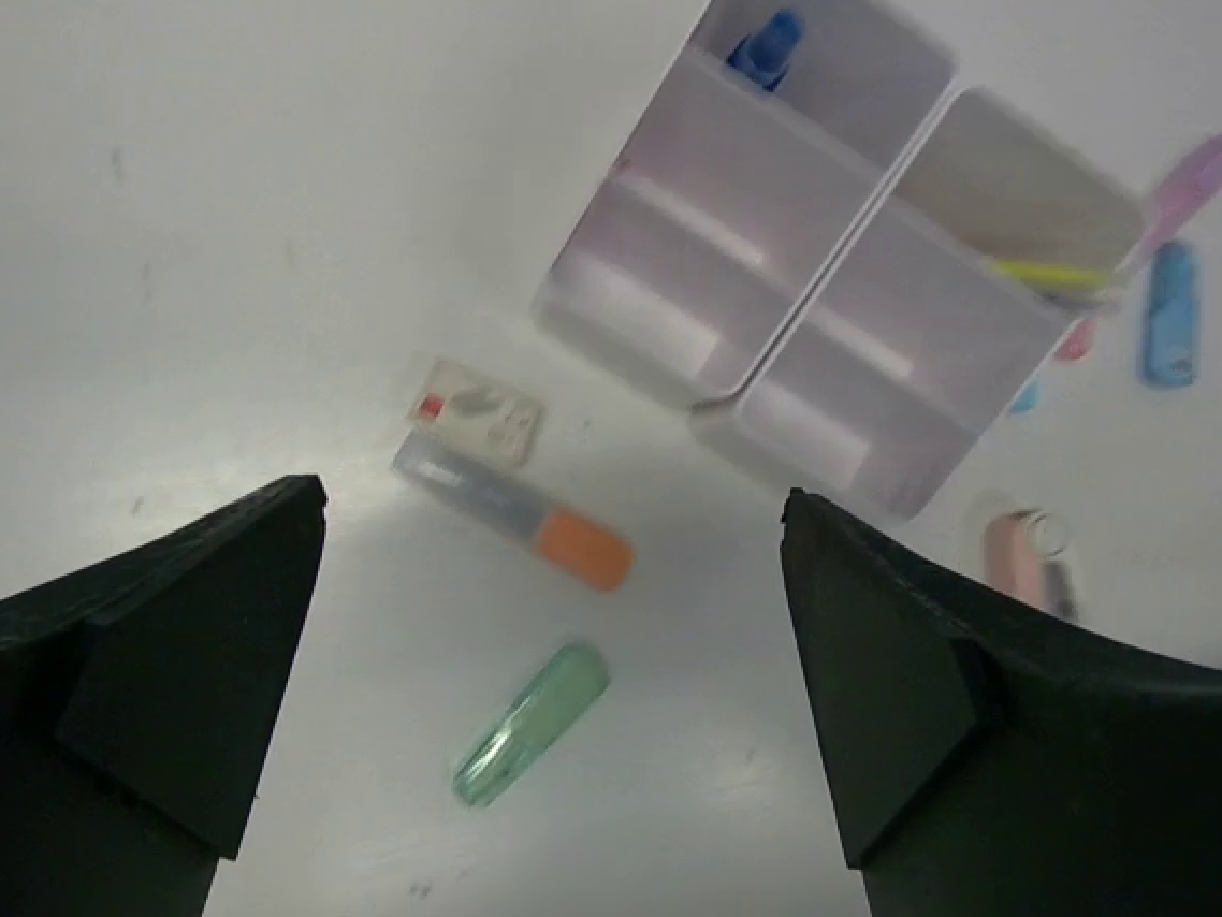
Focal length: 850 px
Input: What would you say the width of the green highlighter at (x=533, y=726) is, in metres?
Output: 0.026m
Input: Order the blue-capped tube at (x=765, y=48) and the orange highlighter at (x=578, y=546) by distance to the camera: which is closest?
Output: The blue-capped tube
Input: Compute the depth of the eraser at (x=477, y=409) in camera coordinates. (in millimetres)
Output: 386mm
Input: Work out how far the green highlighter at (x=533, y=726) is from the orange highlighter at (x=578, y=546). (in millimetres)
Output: 84mm
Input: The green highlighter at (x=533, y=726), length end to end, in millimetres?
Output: 89mm
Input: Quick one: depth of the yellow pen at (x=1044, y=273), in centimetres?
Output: 34.1cm
